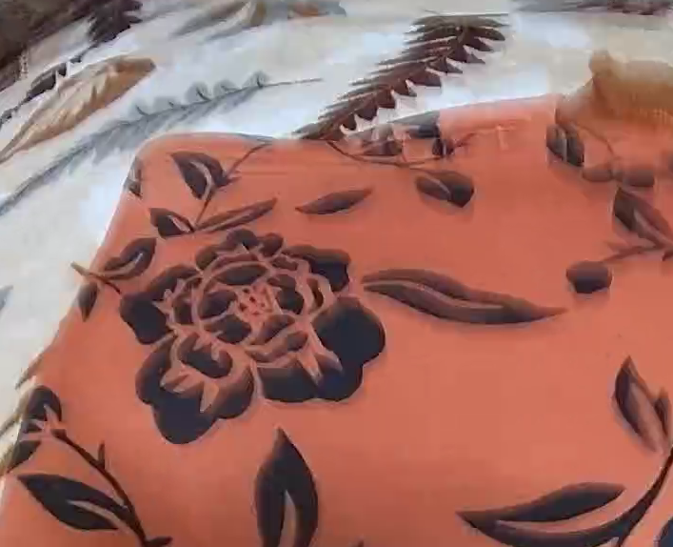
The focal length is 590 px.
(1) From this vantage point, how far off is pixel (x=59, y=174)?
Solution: 33.5cm
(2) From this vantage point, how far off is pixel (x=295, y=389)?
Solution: 13.5cm
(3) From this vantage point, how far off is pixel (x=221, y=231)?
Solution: 19.4cm
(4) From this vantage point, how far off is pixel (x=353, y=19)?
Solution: 41.0cm
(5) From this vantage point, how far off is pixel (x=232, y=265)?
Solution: 17.8cm
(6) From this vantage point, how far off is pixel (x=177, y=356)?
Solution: 15.2cm
